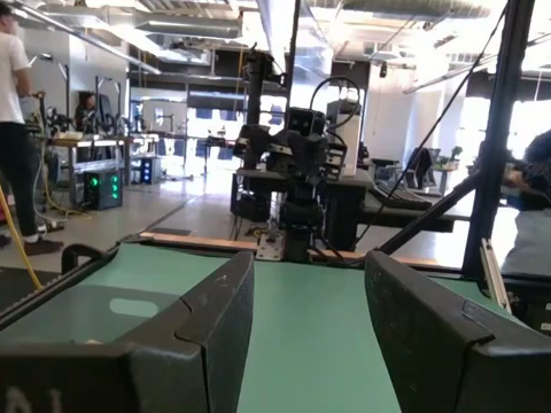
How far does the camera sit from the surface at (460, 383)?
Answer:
Roughly 6.0 cm.
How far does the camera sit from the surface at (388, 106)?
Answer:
Roughly 508.0 cm.
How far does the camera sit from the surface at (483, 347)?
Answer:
Roughly 5.7 cm.
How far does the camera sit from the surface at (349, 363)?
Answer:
Roughly 46.2 cm.
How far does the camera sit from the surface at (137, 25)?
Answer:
Roughly 514.6 cm.
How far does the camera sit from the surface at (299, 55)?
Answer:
Roughly 111.8 cm.
